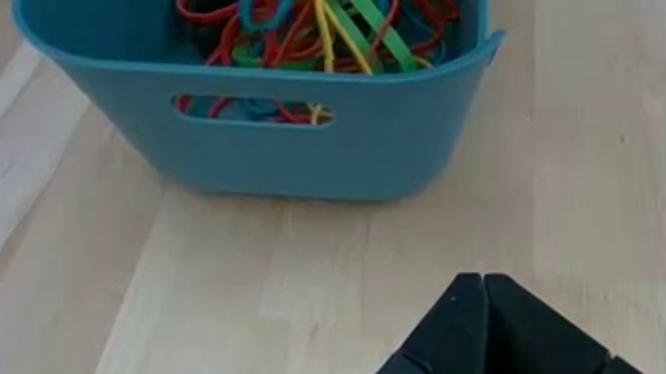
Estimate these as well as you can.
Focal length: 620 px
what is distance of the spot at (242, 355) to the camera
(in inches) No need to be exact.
8
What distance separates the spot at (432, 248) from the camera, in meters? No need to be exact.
0.22
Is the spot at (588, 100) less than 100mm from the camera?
No
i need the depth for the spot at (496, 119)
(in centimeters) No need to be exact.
26
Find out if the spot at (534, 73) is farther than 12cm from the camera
Yes
